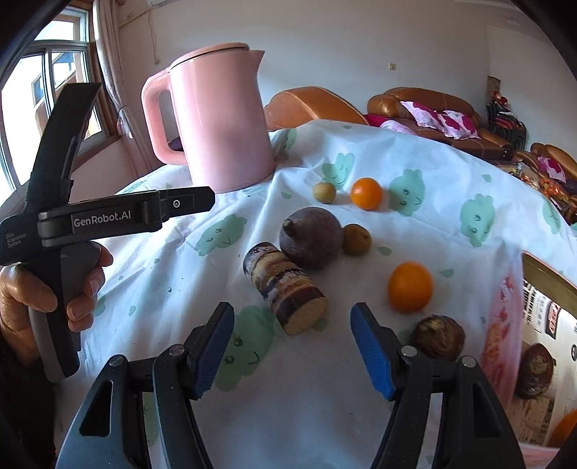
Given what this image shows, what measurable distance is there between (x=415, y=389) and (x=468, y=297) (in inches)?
5.34

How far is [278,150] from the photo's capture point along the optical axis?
1.157 ft

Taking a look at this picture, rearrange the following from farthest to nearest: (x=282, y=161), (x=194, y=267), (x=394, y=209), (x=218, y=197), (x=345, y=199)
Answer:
(x=282, y=161)
(x=218, y=197)
(x=345, y=199)
(x=394, y=209)
(x=194, y=267)

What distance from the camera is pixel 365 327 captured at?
0.093 metres

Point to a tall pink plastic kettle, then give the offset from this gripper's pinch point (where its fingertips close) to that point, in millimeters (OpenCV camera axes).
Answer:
(223, 123), offset (-91, -202, 120)

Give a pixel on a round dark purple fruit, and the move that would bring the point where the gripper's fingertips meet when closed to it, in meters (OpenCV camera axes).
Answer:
(311, 239), offset (0.013, -0.043, 0.026)

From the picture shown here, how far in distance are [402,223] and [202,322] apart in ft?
0.696

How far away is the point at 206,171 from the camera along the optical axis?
29.2 cm

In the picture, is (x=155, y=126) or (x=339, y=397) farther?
(x=155, y=126)

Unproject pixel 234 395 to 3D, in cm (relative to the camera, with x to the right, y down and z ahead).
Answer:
(-3.5, 9.1, 11.2)

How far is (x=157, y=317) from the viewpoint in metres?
0.156

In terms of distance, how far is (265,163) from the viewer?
318 mm

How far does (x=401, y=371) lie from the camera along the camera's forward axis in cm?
6.5

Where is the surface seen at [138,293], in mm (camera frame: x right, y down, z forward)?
(-148, 43, 175)

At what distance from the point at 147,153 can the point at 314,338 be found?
211.9 centimetres

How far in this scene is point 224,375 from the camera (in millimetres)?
123

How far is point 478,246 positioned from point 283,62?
2.341m

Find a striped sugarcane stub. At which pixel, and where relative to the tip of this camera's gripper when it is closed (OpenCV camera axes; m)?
(284, 291), offset (-0.005, -0.011, 0.003)

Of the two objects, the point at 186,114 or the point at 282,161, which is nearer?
the point at 186,114

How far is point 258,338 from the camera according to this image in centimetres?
14.1
